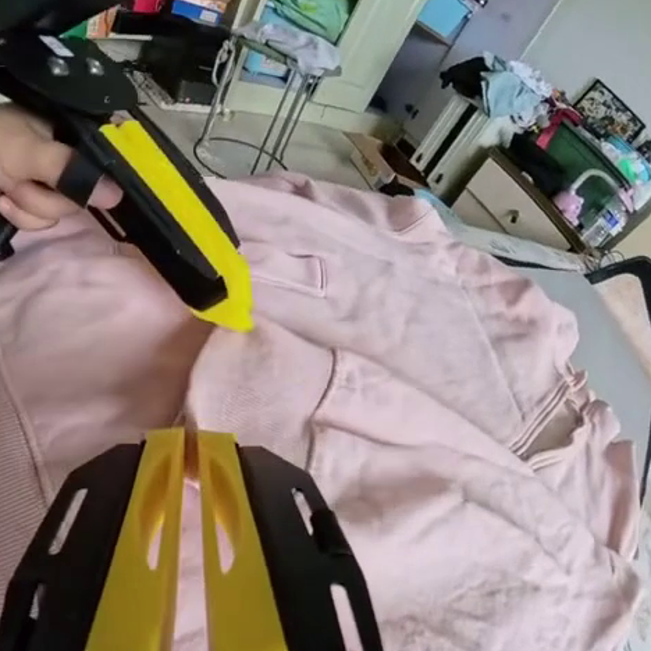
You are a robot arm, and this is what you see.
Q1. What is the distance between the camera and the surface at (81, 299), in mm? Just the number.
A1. 189

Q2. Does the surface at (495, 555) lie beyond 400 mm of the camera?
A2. No.

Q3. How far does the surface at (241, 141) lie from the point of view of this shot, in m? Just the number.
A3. 1.726

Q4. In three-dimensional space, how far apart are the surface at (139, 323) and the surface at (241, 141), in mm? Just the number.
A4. 1762

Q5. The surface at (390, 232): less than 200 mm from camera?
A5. No.

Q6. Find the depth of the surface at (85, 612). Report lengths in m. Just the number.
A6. 0.045

